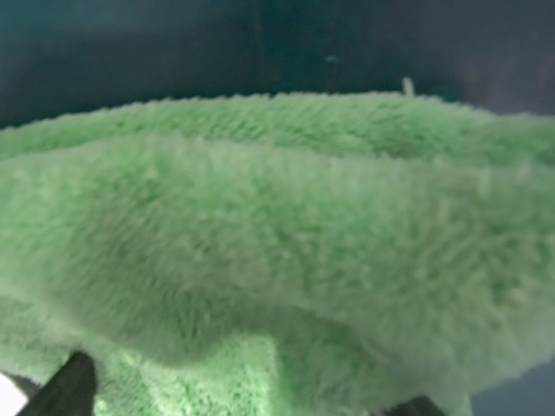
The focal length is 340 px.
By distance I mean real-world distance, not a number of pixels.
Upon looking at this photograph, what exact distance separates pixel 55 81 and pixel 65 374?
0.066 m

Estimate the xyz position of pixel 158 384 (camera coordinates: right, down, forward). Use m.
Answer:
(-0.033, 0.045, 0.095)

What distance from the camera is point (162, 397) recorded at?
0.318 ft

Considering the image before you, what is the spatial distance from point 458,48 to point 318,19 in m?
0.029

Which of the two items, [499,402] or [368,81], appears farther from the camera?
[499,402]

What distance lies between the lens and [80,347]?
0.279 ft

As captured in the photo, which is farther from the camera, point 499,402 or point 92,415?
point 499,402

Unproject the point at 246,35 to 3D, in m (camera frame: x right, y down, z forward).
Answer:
(-0.007, -0.035, 0.071)

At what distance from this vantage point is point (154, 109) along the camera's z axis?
7.1cm

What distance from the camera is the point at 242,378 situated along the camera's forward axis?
0.094 m

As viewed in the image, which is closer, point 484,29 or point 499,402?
point 484,29

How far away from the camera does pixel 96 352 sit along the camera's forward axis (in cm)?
8.7

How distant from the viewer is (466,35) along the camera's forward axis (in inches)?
2.96

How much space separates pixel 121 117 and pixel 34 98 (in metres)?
0.025

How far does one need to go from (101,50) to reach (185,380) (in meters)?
0.083

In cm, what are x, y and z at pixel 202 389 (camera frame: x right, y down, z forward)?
(-2.1, 4.7, 9.7)

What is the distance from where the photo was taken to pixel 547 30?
76 mm

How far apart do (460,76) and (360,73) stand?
0.021 metres

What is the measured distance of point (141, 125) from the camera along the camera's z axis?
0.071 m

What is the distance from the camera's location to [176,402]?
0.098 meters

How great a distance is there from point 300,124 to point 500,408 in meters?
0.108
